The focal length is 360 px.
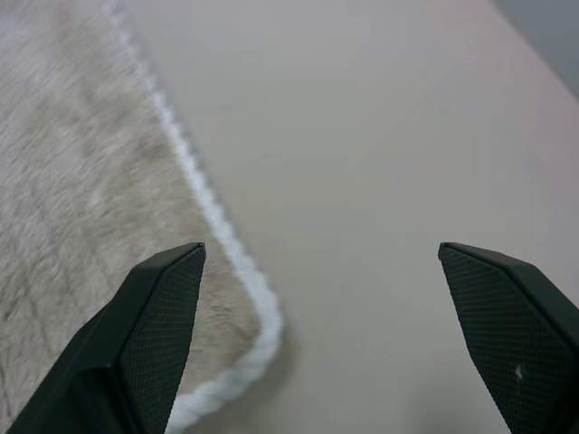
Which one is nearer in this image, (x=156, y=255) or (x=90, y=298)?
(x=156, y=255)

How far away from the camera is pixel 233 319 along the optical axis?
0.15 metres

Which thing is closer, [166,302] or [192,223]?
[166,302]

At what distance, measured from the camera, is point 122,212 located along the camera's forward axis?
155 millimetres

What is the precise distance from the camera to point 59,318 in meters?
0.13

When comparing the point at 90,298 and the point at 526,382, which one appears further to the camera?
the point at 90,298

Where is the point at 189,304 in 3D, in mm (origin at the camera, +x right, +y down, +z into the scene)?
(-24, 22, 89)

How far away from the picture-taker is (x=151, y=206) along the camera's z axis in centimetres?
16.2

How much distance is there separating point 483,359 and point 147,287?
0.07 meters

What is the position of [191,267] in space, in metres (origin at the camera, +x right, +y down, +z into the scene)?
(-0.024, 0.013, 0.091)

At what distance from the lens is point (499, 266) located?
0.08m

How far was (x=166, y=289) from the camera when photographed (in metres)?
0.07

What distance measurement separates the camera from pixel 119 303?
6.6 centimetres

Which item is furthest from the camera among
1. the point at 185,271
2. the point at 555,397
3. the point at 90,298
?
the point at 90,298

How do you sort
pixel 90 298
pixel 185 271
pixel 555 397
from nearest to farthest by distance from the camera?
pixel 555 397 < pixel 185 271 < pixel 90 298

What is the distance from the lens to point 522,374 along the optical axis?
6.7 cm

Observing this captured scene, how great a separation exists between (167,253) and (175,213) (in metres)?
0.08

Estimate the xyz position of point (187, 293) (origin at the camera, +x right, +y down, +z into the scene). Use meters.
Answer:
(-0.024, 0.019, 0.089)

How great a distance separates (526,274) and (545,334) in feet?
0.05

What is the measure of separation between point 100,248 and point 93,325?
0.299ft

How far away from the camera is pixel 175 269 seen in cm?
8.0

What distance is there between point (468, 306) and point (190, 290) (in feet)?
0.23

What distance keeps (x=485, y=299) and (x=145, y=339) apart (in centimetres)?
7.2
